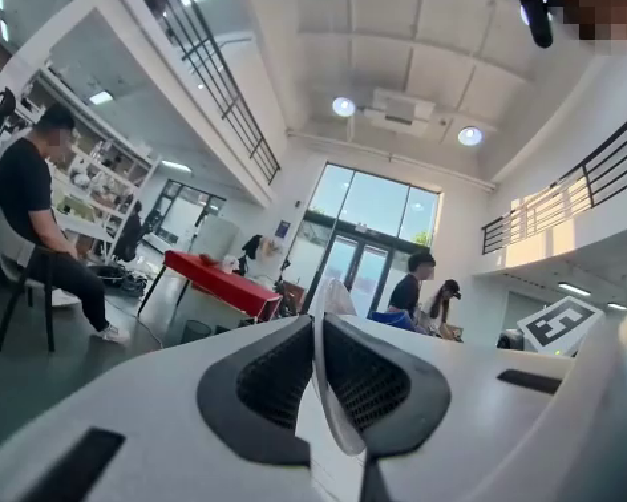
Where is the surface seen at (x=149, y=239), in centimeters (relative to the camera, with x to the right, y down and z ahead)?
(-568.6, -19.8, 587.0)

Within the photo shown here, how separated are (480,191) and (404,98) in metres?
3.558

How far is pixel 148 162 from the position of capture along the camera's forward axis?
7.046ft

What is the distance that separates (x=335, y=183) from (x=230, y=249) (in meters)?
3.556

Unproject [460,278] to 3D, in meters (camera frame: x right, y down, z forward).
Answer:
(3.725, 0.809, 4.545)

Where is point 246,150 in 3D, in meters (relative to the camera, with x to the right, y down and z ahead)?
(-1.514, -2.204, 3.982)

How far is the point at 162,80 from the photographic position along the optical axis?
5.345ft

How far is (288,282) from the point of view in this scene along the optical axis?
5060mm

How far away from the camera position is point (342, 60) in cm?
363.0

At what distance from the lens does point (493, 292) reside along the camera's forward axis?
4267mm

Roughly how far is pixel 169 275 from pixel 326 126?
589.1 centimetres

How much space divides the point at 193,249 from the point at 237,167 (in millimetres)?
2669

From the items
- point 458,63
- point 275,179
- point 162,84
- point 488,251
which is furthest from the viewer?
point 275,179

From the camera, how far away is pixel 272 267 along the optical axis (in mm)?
4989

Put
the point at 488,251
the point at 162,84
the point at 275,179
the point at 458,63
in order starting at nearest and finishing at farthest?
the point at 162,84 → the point at 458,63 → the point at 488,251 → the point at 275,179

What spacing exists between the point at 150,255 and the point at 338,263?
5098 millimetres

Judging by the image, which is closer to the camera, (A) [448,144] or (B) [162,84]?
(B) [162,84]

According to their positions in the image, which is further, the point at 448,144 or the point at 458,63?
the point at 448,144

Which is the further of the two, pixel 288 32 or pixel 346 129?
pixel 346 129

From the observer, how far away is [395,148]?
5.156 meters

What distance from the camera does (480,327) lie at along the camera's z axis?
4.240 metres

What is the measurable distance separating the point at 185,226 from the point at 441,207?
793.1cm

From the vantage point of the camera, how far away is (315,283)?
17.049 feet
